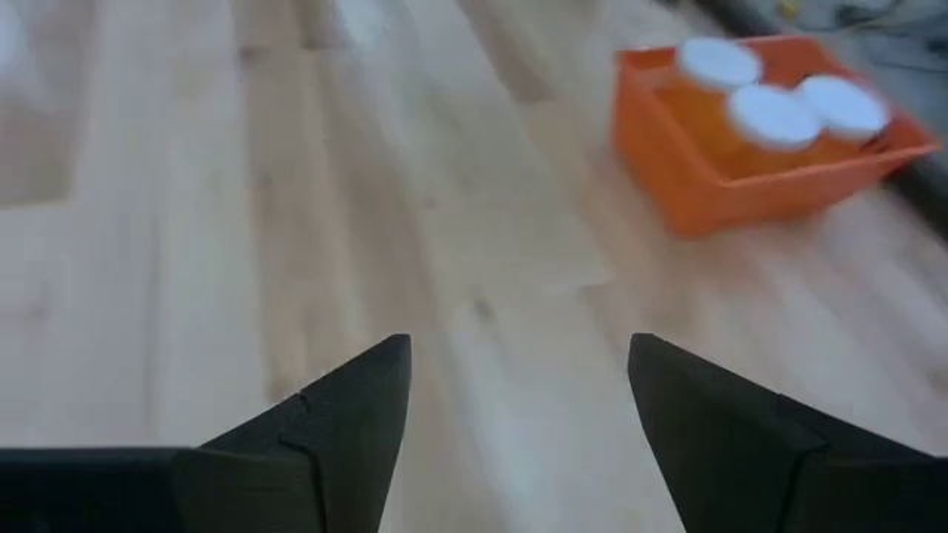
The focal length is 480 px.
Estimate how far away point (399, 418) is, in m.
0.094
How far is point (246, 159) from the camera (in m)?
0.276
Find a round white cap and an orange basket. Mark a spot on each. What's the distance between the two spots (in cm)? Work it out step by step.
Round white cap: at (850, 110), depth ≈ 25.0 cm
Orange basket: at (708, 202), depth ≈ 24.1 cm
Offset across the image ≈ 9.3 cm
Depth offset = 25.0 - 24.1 = 0.9 cm
Distance = √(offset across the image² + depth offset²) = √(9.3² + 0.9²) = 9.3 cm
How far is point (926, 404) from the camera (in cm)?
23.2
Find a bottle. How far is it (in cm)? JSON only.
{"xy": [775, 126], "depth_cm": 24.1}
